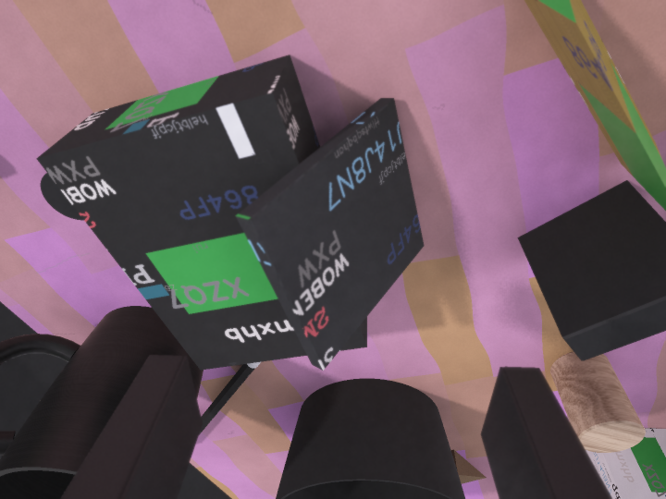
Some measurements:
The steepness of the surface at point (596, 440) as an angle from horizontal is 0°.
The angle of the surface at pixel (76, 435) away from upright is 1°.
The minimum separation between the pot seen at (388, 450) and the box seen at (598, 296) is 10.6 centimetres.
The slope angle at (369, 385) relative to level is 82°.
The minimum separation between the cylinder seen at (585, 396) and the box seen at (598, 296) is 7.6 centimetres.
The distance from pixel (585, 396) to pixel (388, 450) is 10.4 centimetres.
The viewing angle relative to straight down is 39°.
